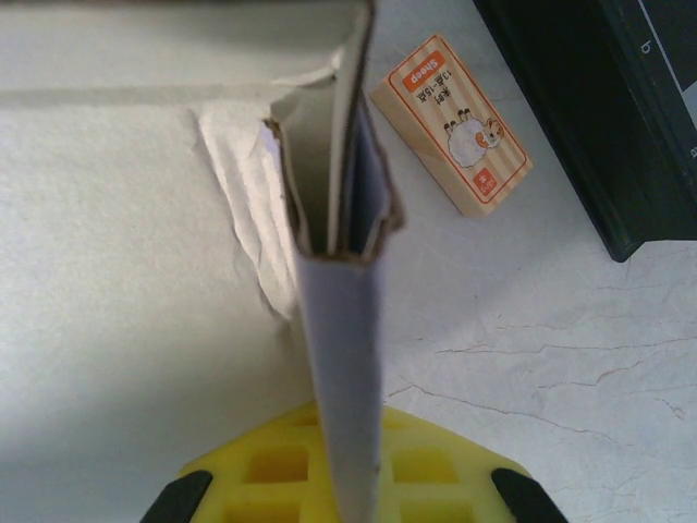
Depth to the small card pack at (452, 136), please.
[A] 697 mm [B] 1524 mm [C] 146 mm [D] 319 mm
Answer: C
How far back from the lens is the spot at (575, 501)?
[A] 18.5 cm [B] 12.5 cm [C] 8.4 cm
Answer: A
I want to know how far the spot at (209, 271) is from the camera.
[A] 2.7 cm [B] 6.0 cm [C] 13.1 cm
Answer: C
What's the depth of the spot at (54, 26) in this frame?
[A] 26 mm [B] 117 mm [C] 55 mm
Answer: B
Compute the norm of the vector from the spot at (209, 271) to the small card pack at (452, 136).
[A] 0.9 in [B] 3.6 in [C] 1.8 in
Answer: B
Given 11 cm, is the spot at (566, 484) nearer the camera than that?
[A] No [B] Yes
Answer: A
